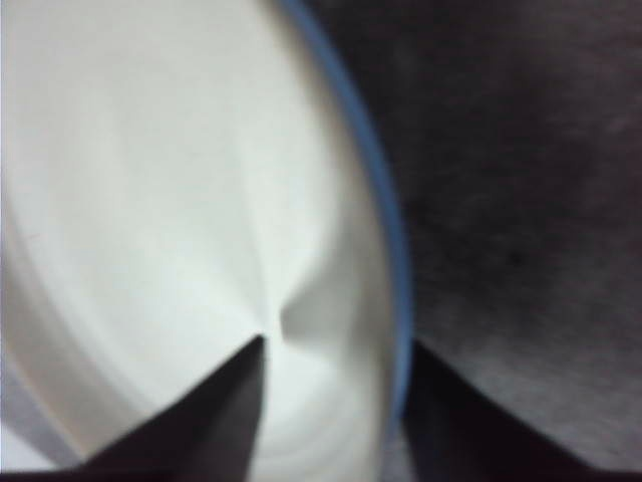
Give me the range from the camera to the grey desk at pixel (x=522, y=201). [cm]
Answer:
Approx. 10 centimeters
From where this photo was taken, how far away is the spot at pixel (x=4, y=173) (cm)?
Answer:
Approx. 18 centimeters
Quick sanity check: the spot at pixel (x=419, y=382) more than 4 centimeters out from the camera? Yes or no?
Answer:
Yes
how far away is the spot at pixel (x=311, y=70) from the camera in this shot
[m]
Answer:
Approx. 0.11 meters
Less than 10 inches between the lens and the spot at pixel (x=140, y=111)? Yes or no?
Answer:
Yes
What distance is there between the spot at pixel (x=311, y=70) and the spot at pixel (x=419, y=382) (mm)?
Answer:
Approx. 75 millimeters
